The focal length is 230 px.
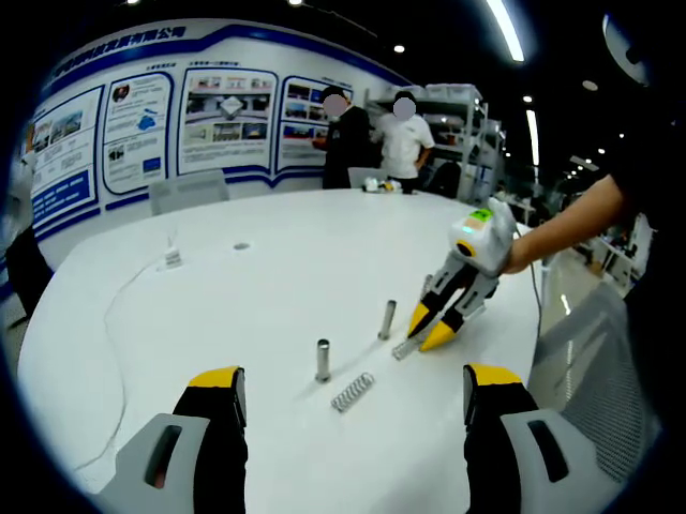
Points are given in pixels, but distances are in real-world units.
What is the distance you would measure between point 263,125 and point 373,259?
210.3cm

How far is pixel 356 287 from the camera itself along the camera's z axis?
395 mm

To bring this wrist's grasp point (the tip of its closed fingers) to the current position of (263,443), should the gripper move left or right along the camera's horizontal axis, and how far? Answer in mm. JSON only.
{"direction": "left", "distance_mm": 82}

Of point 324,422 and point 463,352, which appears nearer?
point 324,422

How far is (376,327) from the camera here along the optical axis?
0.309m

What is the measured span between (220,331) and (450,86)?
283.5cm

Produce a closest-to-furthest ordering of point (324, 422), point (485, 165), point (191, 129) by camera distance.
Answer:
point (324, 422)
point (191, 129)
point (485, 165)

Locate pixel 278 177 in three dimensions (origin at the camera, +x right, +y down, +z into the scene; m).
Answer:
(-0.769, -0.917, 2.225)

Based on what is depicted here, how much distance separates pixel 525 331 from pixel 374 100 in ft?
10.116

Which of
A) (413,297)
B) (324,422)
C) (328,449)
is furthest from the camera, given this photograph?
(413,297)

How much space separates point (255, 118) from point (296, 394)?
2.342 metres

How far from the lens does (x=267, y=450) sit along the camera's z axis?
0.457ft

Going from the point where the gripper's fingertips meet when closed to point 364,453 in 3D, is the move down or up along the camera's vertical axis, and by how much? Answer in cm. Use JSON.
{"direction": "down", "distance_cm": 11.1}

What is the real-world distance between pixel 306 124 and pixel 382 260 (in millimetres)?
2297

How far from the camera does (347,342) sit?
27.9cm

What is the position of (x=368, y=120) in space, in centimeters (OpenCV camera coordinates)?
(15.7, -123.6, 169.0)

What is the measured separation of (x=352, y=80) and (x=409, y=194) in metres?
1.990

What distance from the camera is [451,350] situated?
272mm

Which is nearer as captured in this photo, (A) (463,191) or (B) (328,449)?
(B) (328,449)

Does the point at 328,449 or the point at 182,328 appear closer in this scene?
the point at 328,449

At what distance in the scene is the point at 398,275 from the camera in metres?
0.446

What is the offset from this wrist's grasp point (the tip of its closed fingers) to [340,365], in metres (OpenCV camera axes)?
(-0.015, 0.060, 0.128)

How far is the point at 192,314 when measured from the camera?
275 millimetres

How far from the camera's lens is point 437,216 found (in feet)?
3.183

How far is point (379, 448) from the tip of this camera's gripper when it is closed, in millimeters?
119

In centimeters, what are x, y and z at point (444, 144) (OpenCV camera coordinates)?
(104.0, -131.4, 211.0)

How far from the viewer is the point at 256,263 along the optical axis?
0.432m
